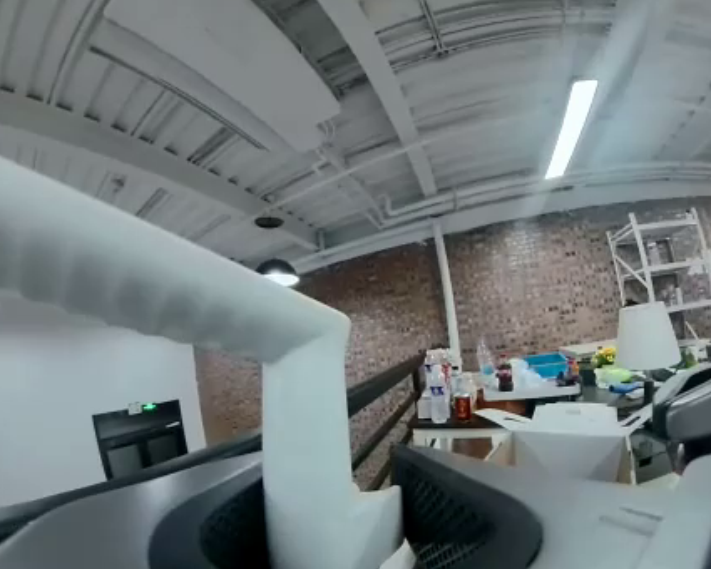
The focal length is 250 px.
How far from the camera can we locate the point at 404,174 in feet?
9.545

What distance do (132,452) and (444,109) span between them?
7.118m

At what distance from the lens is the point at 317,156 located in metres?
2.461

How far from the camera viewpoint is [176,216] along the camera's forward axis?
2.886 metres

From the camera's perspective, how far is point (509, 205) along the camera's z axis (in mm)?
2949

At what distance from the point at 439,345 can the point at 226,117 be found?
10.456 ft

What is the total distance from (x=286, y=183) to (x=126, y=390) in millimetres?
4819

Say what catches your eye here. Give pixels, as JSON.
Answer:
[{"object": "upright shaft", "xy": [306, 459]}, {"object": "ribbed white handle", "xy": [71, 248]}]

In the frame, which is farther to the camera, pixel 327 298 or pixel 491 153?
pixel 327 298

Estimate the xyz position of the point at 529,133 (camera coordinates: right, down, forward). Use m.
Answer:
(1.804, -1.631, 2.222)

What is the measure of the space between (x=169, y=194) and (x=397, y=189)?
8.998ft

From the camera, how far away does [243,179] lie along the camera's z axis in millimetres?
2588

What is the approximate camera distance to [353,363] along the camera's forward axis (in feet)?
11.593

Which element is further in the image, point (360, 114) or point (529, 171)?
point (529, 171)

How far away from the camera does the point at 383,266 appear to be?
3601mm

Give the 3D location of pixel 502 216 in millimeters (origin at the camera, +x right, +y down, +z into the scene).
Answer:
(1847, -894, 2970)

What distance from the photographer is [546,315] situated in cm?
261.6

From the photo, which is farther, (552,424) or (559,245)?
(559,245)
